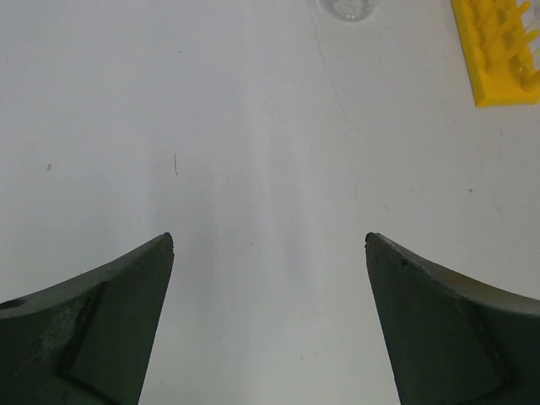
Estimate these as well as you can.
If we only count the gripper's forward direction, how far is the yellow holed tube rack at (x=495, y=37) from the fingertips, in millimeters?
Approximately 315 mm
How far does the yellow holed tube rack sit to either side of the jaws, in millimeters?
Right by 266 mm
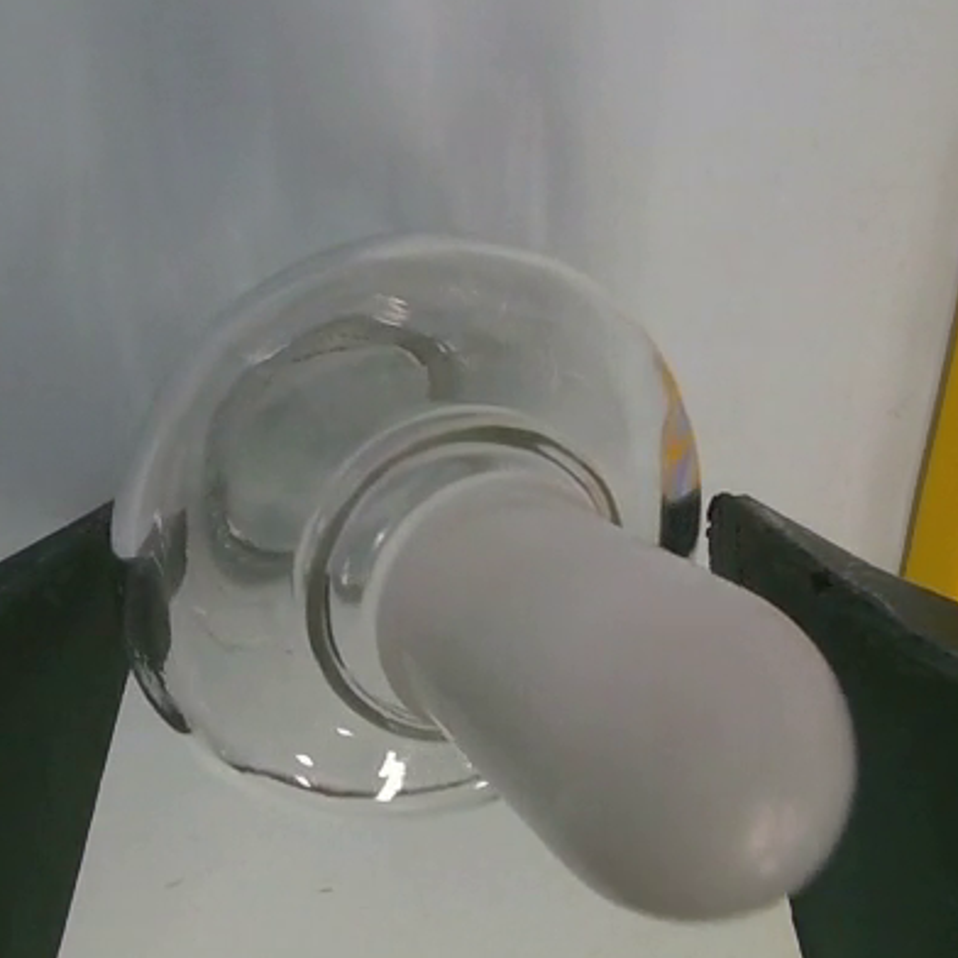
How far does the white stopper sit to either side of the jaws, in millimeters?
Right by 17 mm
